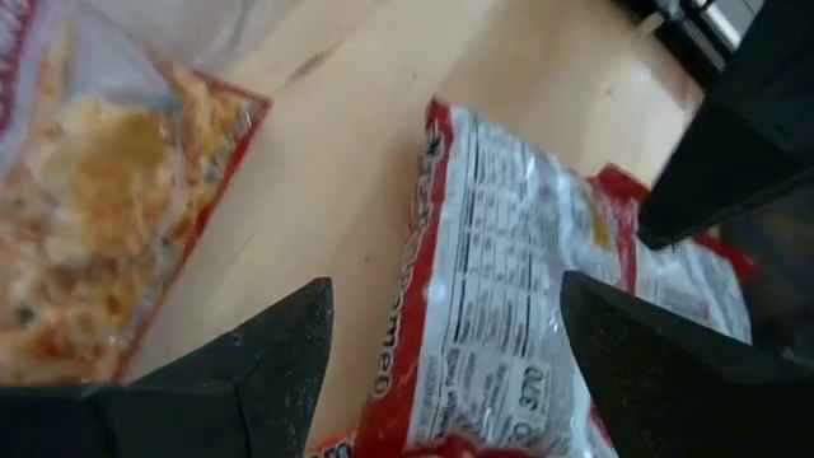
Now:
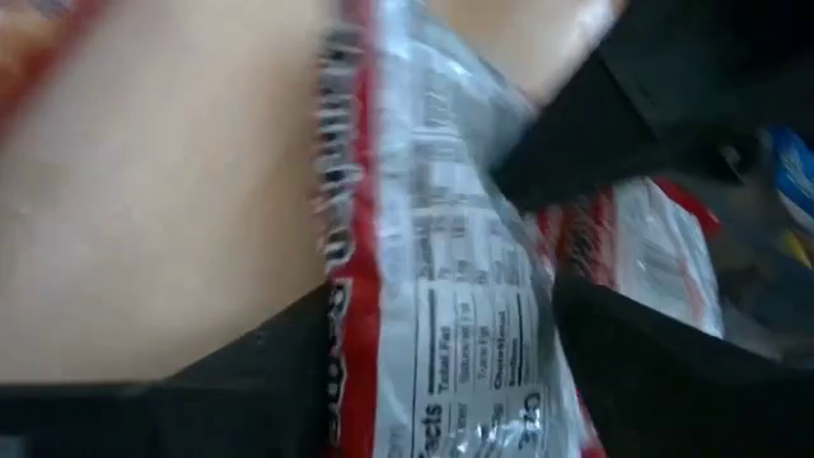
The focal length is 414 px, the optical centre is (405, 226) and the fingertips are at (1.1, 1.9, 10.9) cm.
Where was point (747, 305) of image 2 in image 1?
[799, 344]
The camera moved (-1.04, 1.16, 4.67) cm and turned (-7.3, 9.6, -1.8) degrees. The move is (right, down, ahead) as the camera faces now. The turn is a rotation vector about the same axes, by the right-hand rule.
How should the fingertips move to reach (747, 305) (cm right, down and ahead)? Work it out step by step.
Match in image 1: (799, 344)
Lens distortion: small
Without the rotation = (799, 344) rotated by (7.3, -9.6, 1.8) degrees = (674, 287)
Disparity in x = 674 - 747 = -73 px
Pixels from centre = 674 - 405 = 269 px
Depth = (focal length · move right - pixels from centre · move ahead) / disparity = (414 · (-1.04) - 269 · 4.67) / (-73) = (-430.56 - 1256.23) / (-73) = -1686.79 / (-73) = 23.1 cm
Right of the camera ≈ 19.3 cm
Down from the camera ≈ 4.5 cm
Offset = (right, down, depth) - fingertips = (19.3, 4.5, 23.1) - (1.1, 1.9, 10.9) = (18.2, 2.6, 12.2) cm
Between the fingers? no
